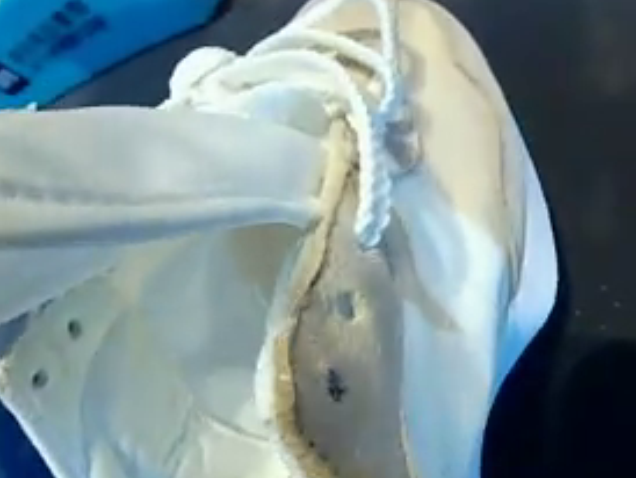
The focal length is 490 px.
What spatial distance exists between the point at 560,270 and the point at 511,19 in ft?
0.47

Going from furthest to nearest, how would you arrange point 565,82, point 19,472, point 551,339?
1. point 19,472
2. point 565,82
3. point 551,339

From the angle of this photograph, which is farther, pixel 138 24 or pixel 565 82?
pixel 138 24

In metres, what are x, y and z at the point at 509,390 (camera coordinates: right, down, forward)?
(0.073, 0.057, 0.169)

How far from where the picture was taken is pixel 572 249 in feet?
0.58

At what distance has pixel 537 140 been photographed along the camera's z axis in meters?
0.20

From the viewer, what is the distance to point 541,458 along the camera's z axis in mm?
154

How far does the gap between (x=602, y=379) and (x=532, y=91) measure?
13.5cm

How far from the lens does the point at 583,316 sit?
6.48 inches

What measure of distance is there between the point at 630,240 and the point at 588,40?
0.11 meters

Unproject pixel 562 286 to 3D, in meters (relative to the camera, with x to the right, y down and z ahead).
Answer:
(0.094, 0.016, 0.173)

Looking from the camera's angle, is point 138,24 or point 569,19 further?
point 138,24

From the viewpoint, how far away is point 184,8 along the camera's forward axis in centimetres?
34.7

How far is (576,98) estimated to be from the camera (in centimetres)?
19.7

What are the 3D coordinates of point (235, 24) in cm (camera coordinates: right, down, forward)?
(-6.8, -16.4, 34.3)

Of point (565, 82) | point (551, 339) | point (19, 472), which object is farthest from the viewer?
point (19, 472)

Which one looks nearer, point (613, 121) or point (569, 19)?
point (613, 121)

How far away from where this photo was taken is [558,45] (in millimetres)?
212

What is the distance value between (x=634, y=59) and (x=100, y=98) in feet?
1.36

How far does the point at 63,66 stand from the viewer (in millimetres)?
421

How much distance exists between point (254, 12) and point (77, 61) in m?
0.20

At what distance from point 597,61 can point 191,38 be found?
0.30 meters

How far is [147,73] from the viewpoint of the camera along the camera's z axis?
38.3 centimetres
